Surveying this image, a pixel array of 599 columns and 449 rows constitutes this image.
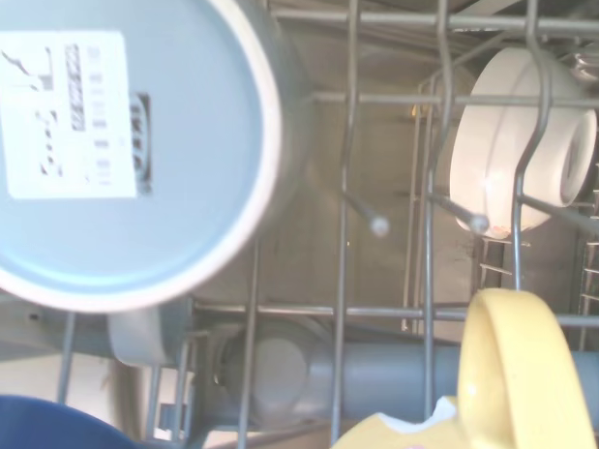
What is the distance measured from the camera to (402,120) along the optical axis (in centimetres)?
49.9

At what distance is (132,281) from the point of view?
11.8 centimetres

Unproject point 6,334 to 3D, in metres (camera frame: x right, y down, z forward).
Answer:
(-0.122, 0.046, 0.244)

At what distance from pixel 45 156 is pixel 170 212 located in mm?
27

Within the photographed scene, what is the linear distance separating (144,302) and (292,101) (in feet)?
0.182

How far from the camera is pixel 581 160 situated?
0.451 m

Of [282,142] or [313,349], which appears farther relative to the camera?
[313,349]

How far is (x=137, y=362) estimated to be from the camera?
15.7 cm

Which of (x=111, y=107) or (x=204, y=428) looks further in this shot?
(x=204, y=428)

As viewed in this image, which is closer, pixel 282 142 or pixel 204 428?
pixel 282 142

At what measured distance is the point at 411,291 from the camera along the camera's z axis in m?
0.524

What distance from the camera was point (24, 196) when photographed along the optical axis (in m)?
0.119

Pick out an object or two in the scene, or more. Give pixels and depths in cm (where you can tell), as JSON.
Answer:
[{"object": "white cup", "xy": [523, 137]}, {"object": "upturned grey-blue cup", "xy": [116, 146], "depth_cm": 11.7}]

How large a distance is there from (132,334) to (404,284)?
1.299 ft

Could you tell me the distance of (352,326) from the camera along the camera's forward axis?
230 millimetres

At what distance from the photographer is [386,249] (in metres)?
0.513

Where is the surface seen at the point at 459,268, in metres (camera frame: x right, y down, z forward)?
(0.152, 0.042, 0.552)

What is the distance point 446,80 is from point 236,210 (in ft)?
0.364
